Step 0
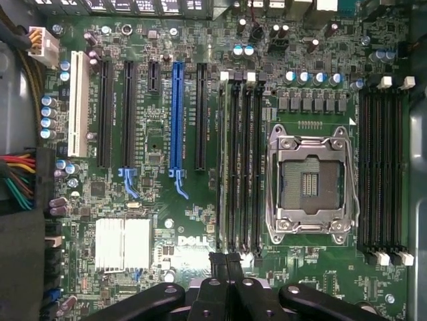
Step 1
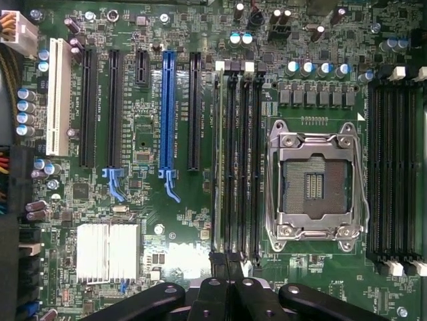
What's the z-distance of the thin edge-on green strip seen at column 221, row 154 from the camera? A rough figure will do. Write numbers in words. two hundred four millimetres
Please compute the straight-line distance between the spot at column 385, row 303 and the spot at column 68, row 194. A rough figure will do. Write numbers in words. two hundred sixty-seven millimetres
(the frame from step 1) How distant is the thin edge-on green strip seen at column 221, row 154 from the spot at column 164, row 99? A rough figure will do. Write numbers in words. sixty millimetres
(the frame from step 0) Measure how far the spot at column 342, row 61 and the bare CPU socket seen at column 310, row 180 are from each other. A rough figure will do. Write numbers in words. one hundred eleven millimetres
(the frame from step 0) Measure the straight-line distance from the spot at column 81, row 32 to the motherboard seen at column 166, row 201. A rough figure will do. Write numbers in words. one hundred sixty-five millimetres
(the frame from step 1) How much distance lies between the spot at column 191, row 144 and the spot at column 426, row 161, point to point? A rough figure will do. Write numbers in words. one hundred ninety-one millimetres
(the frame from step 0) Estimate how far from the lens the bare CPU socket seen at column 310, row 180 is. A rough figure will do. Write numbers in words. two hundred twenty-eight millimetres
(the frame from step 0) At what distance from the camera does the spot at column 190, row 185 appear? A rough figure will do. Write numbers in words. two hundred twenty-seven millimetres
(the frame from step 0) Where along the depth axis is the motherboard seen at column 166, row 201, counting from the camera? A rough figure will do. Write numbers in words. two hundred twenty-six millimetres
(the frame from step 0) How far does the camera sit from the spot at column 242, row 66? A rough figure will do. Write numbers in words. two hundred thirty-one millimetres
